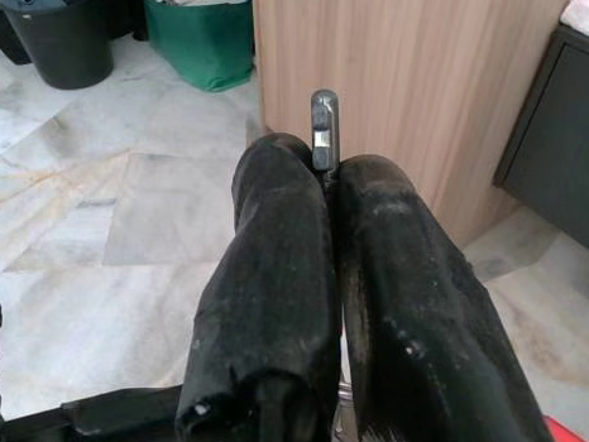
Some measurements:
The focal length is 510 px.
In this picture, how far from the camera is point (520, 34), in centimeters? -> 73.8 cm
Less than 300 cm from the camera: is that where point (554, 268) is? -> yes
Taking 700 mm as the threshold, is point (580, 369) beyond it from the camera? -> yes
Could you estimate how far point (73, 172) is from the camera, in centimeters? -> 136.9 cm
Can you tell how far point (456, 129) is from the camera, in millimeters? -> 816 mm
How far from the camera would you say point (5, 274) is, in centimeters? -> 116.3 cm
